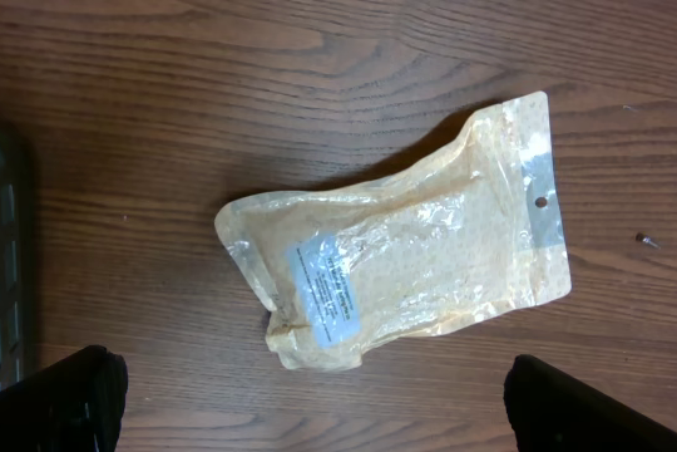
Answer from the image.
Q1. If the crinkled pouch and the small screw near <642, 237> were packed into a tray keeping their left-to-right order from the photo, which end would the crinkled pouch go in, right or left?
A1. left

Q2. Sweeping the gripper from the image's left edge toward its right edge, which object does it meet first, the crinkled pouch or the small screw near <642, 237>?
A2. the crinkled pouch

